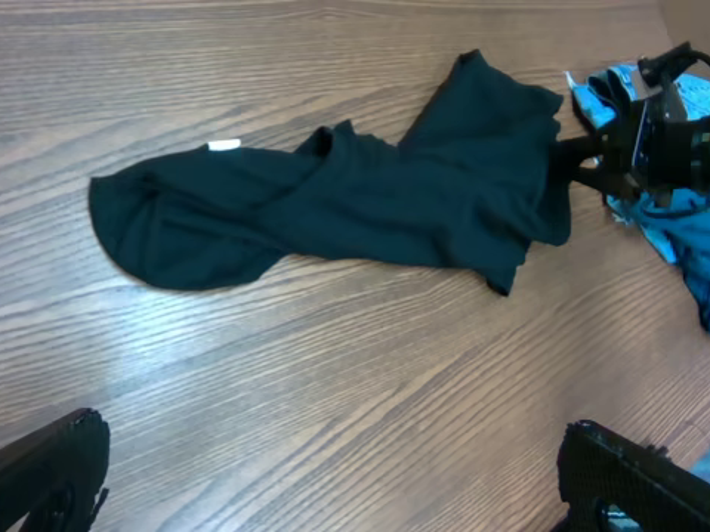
After going 20 cm forward, am I still short of the cloth at pixel (443, 201)?
Answer:
Yes
How far does the cloth at pixel (443, 201) sit to either side of the jaws? [cm] Just the number. Use signs: + is right.
Answer:
+10
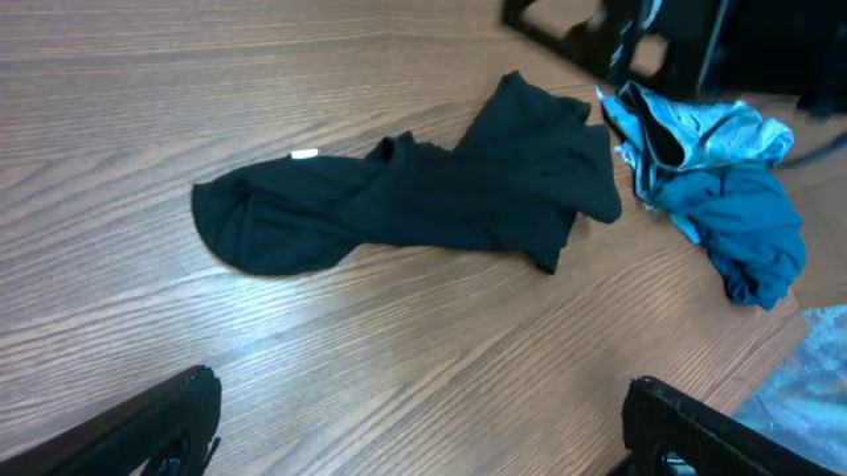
After going 30 cm forward, am I still short of the cloth at pixel (492, 196)?
Answer:
Yes
How far does the cloth at pixel (492, 196) sit to either side of the jaws? [cm] Just the number. Use signs: + is right.
Answer:
+8
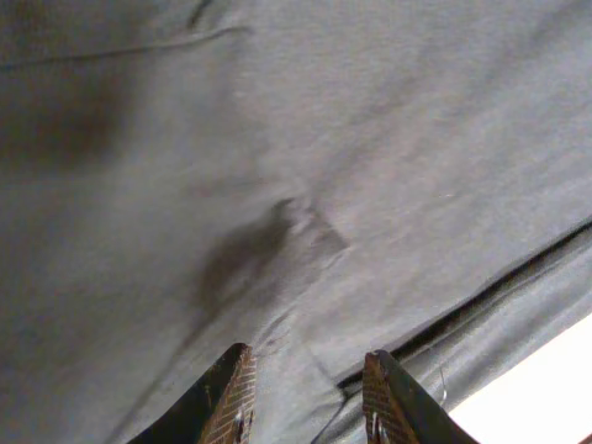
After going 4 cm forward, am I still short of the garment at pixel (323, 180)?
Answer:
Yes
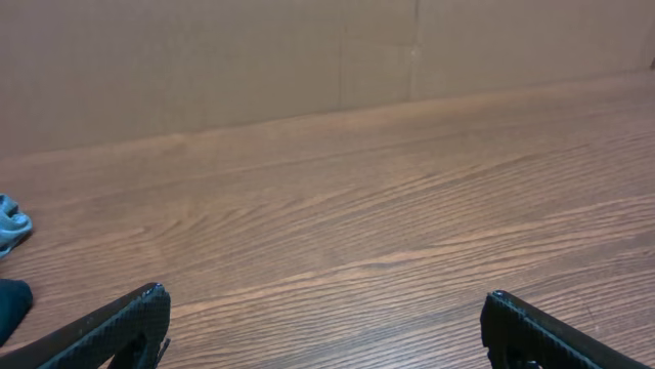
After going 10 cm forward, am I still short of the bright blue cloth at pixel (18, 226)?
Answer:
Yes
